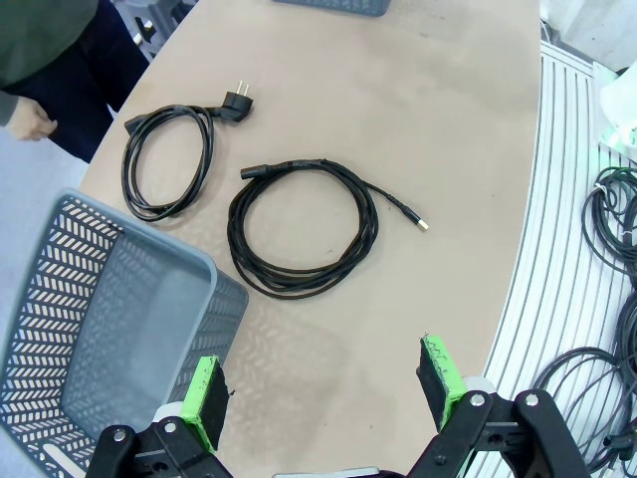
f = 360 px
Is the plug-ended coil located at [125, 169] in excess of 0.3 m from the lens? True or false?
true
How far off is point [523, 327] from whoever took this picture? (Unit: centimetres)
49.8 cm
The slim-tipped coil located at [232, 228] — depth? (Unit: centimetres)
40.2 cm
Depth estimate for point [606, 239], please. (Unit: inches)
19.5 in
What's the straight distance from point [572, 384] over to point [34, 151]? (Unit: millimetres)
2457 mm
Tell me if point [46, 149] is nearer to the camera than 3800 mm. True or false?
true
